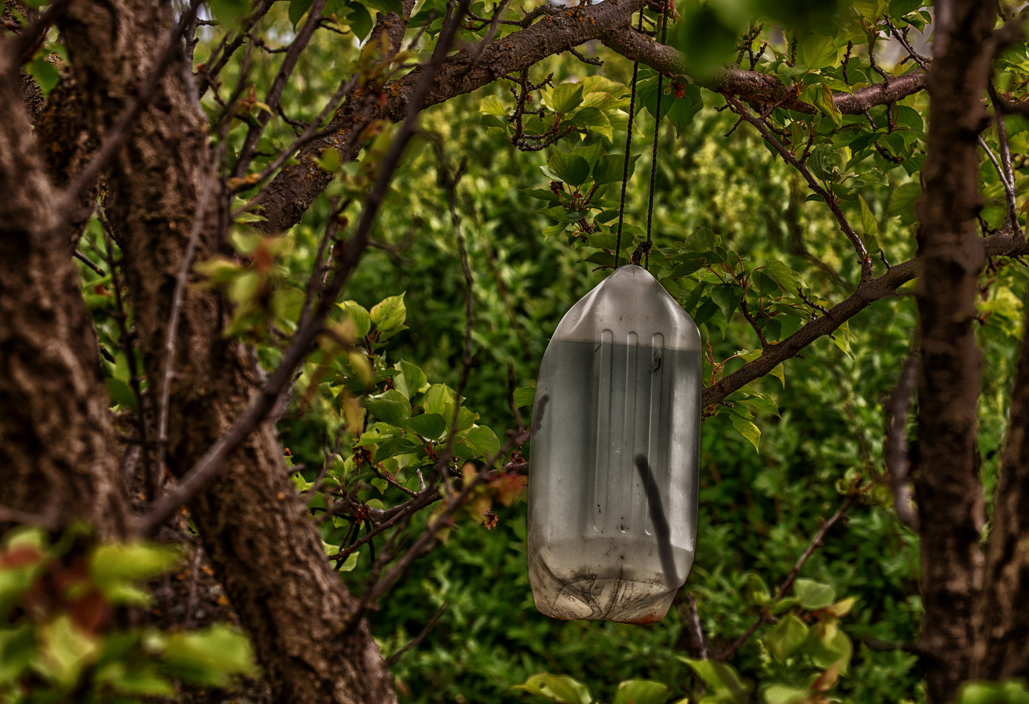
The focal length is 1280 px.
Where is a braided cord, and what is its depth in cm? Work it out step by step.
Pixel: (627, 156)
Edge pixels: (616, 266), (641, 9)
Span in the image = sqrt((641 - 616)^2 + (266 - 9)^2) = 258 px
Actual span ≈ 21.6 cm
Distance from the camera = focal length * actual span / span in the image = 1280 * 21.6 / 258 = 107.2 cm
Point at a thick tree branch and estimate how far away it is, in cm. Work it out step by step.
Pixel: (755, 78)
Edge pixels: (601, 38), (922, 87)
Span in the image = sqrt((922 - 601)^2 + (87 - 38)^2) = 325 px
Actual span ≈ 29.7 cm
Distance from the camera = focal length * actual span / span in the image = 1280 * 29.7 / 325 = 117.0 cm
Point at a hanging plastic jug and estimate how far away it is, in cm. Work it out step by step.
Pixel: (616, 456)
Edge pixels: (600, 616), (634, 268)
Span in the image = sqrt((634 - 600)^2 + (616 - 268)^2) = 350 px
Actual span ≈ 28.4 cm
Distance from the camera = focal length * actual span / span in the image = 1280 * 28.4 / 350 = 103.9 cm
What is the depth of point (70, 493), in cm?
64.5
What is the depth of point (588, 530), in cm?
101.0
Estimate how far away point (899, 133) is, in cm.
116.7
